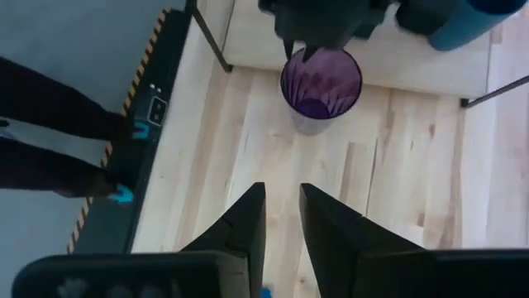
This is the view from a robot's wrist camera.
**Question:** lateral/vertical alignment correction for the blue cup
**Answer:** right: 24.2 centimeters, then up: 9.2 centimeters

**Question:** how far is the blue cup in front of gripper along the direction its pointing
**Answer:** 25.5 centimeters

